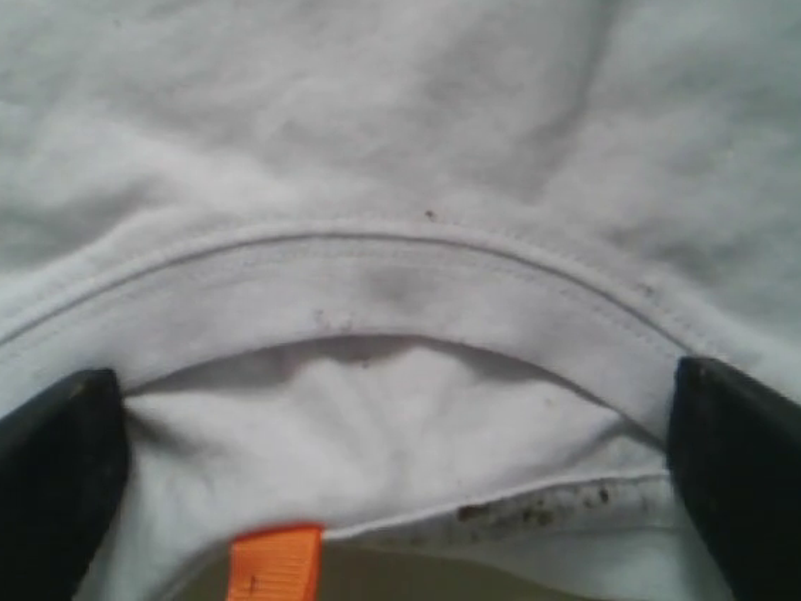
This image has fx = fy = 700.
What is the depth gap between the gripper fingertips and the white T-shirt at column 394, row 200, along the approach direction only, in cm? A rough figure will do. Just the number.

2

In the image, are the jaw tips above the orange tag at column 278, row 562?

Yes

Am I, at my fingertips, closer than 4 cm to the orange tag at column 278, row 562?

Yes

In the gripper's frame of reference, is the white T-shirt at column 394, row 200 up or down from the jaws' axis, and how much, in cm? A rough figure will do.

3 up

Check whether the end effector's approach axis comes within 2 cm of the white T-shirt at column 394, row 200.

No

